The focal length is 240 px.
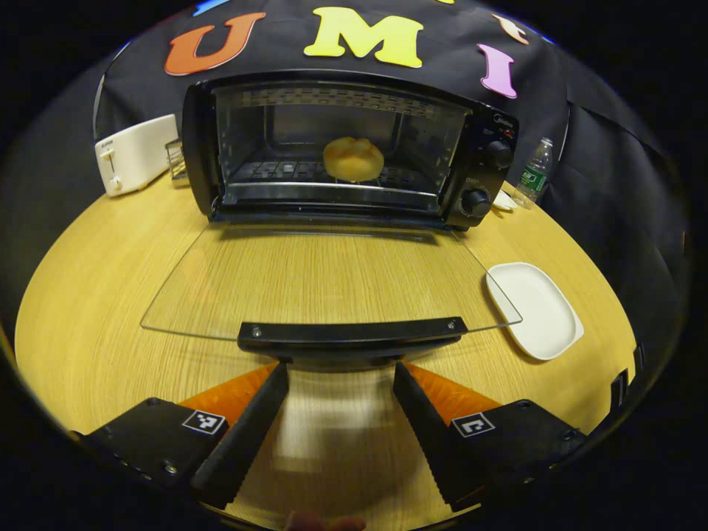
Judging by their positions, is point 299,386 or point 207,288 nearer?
point 299,386

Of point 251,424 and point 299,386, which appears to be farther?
point 299,386

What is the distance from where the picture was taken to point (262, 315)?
15.7cm

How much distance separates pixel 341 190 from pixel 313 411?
0.688ft

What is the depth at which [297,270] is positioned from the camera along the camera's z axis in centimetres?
19.4

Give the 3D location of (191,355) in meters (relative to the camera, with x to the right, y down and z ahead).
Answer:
(-0.111, 0.070, 0.122)

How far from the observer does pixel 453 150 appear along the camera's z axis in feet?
0.620

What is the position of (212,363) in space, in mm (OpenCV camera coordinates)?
(-93, 73, 122)

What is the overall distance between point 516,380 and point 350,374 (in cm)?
13.5

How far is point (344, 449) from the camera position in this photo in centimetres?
9.6

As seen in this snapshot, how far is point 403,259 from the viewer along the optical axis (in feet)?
0.717

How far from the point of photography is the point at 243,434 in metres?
0.063

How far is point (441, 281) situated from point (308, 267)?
11.8cm

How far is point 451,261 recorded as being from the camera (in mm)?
225

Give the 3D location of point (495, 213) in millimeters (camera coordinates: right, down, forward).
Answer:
(238, -100, 335)

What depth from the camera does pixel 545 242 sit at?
0.975ft

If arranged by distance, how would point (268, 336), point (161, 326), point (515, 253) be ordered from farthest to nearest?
point (515, 253) > point (161, 326) > point (268, 336)

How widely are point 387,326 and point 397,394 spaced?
55 millimetres

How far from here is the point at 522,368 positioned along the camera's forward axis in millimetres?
141

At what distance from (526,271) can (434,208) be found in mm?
139

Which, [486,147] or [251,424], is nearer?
[251,424]

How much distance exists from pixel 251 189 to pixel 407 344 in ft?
0.692

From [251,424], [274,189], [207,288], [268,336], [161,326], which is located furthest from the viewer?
[274,189]
